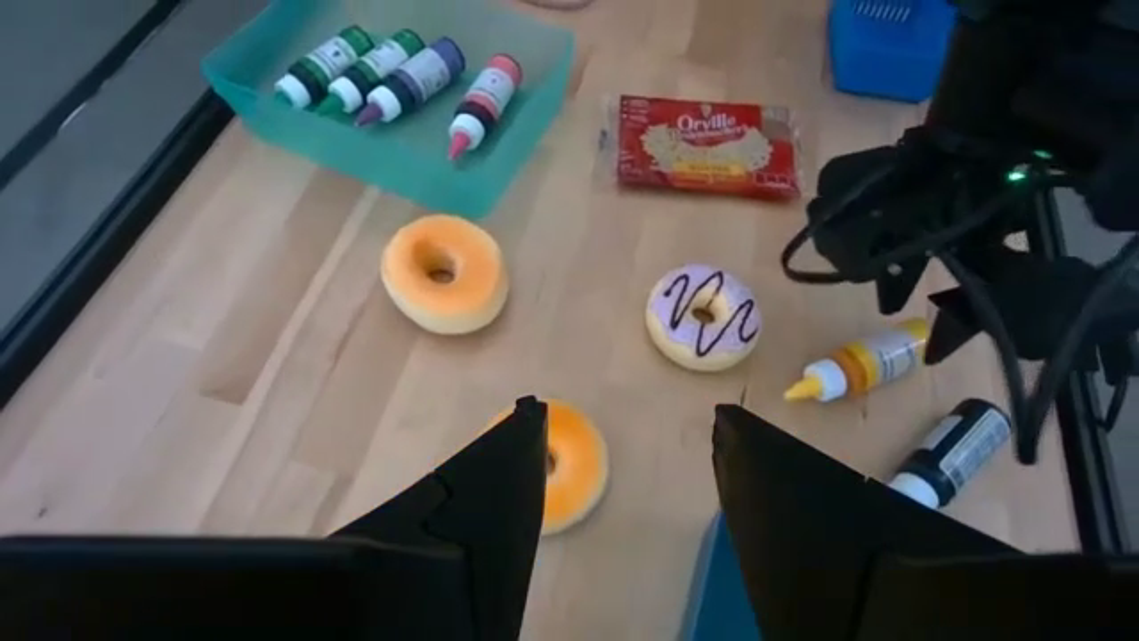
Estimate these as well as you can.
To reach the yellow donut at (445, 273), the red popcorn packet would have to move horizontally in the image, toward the left.
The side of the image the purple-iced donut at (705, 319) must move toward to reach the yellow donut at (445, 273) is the left.
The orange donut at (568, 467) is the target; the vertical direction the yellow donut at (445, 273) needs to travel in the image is down.
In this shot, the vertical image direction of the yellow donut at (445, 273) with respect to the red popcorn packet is down.
